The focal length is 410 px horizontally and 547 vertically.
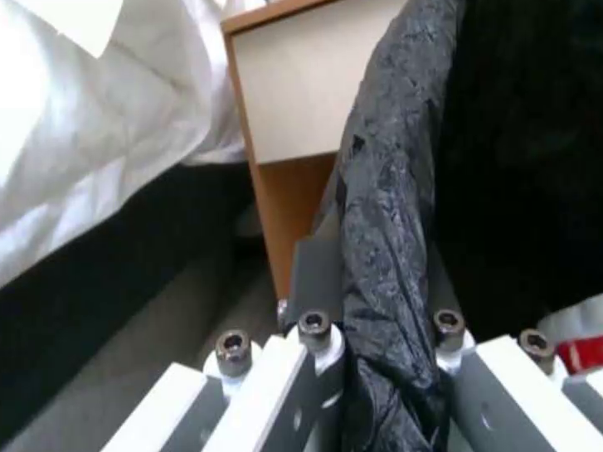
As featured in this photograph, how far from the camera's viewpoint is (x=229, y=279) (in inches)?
38.89

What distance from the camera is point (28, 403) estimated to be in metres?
0.43

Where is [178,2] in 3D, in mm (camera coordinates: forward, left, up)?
(420, 125, 171)

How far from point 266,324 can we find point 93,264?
397 mm

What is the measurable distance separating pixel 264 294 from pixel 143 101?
51.1 centimetres

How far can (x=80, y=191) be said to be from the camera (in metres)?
0.42

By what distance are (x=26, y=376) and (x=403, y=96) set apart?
446 mm

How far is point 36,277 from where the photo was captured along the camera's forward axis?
414 mm

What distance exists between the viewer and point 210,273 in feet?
2.89

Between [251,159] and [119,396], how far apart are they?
313mm

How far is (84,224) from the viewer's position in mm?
425

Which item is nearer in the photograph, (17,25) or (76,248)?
(17,25)

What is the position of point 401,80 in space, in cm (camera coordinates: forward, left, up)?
(13.4, -3.4, 3.7)

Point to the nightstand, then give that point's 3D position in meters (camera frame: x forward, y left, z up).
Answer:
[294, 105], at (0.575, 0.009, 0.128)

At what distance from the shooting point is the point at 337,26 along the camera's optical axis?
0.51 metres

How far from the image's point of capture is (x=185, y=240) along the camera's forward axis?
2.113 ft

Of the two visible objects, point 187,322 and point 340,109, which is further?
point 187,322
